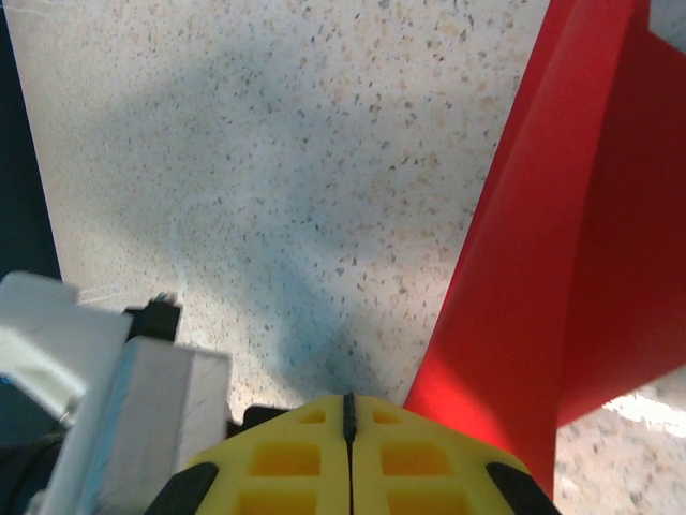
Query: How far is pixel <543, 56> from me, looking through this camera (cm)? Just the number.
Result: 10.0
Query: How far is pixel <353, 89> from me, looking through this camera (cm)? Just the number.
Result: 14.7
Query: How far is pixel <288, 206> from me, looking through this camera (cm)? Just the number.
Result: 18.7
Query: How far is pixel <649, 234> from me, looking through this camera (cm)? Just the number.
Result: 8.9
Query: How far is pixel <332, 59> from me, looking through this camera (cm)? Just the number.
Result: 15.1
